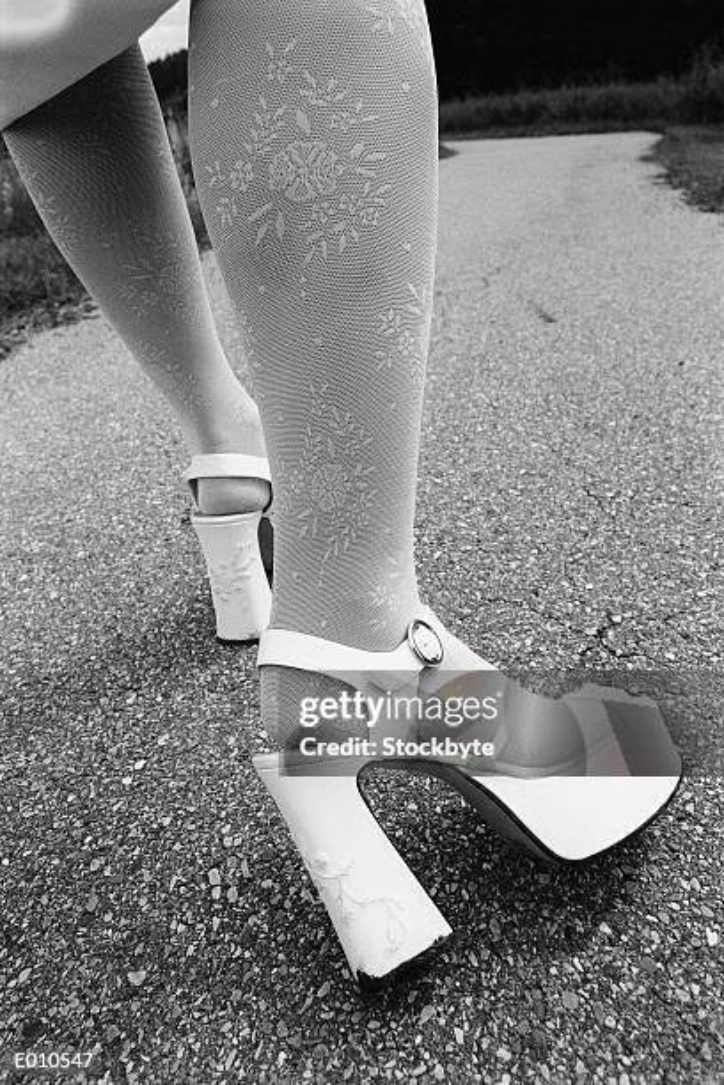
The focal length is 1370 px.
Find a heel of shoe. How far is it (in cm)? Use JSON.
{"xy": [355, 871], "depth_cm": 67.5}
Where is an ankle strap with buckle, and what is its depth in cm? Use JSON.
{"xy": [357, 658], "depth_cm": 66.8}
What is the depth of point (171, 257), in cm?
81.3
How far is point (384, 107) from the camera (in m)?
0.597
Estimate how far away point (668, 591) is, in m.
1.030
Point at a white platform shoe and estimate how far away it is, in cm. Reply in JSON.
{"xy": [503, 791], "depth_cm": 71.5}
